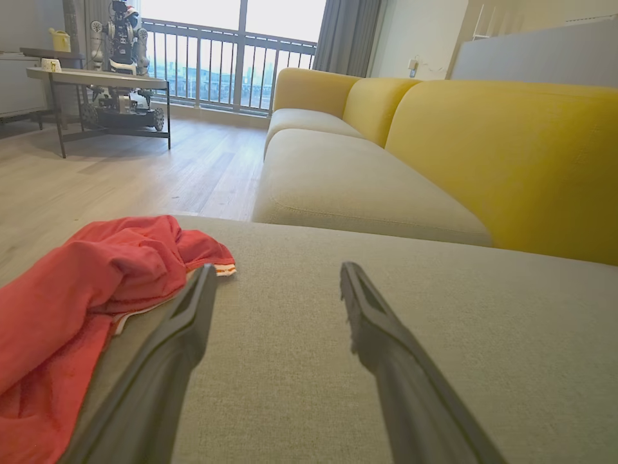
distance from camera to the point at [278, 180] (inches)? 33.0 inches
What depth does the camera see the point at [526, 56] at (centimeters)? 129.0 centimeters
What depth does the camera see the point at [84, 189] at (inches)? 54.7 inches
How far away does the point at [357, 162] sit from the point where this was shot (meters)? 1.085 meters
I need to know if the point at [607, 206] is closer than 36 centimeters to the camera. nope
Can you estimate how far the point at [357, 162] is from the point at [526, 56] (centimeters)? 83.6 centimeters
